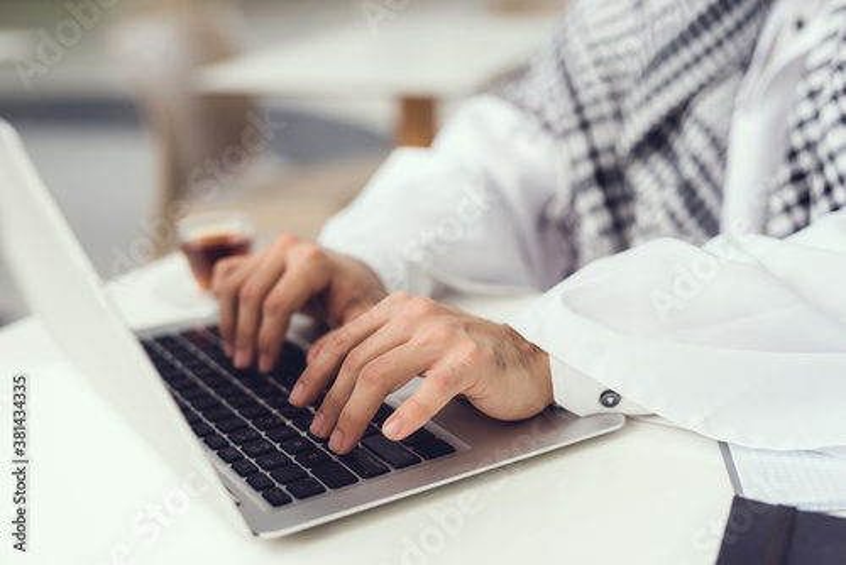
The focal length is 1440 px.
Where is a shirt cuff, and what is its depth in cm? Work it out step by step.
Pixel: (587, 393)
Opposite edges: (552, 378), (647, 415)
Size in pixels = sqrt((647 - 552)**2 + (415 - 378)**2) = 102 px
Physical size ~ 6.4 cm
Depth = focal length * physical size / size in pixels = 1440 * 6.4 / 102 = 90.4 cm
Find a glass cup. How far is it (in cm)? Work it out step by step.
Pixel: (214, 241)
Opposite edges: (185, 257), (249, 217)
Size in pixels = sqrt((249 - 185)**2 + (257 - 217)**2) = 75 px
Physical size ~ 6.6 cm
Depth = focal length * physical size / size in pixels = 1440 * 6.6 / 75 = 126.7 cm
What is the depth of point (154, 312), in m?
1.16
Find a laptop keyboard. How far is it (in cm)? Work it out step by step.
Pixel: (274, 422)
Opposite edges: (142, 344), (444, 455)
Size in pixels = sqrt((444 - 142)**2 + (455 - 344)**2) = 322 px
Physical size ~ 19.9 cm
Depth = focal length * physical size / size in pixels = 1440 * 19.9 / 322 = 89.0 cm
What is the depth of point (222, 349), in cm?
103.2
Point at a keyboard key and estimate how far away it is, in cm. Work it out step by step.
Pixel: (391, 450)
Opposite edges: (364, 438), (418, 462)
Size in pixels = sqrt((418 - 364)**2 + (462 - 438)**2) = 59 px
Physical size ~ 3.5 cm
Depth = focal length * physical size / size in pixels = 1440 * 3.5 / 59 = 85.4 cm
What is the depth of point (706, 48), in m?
1.23
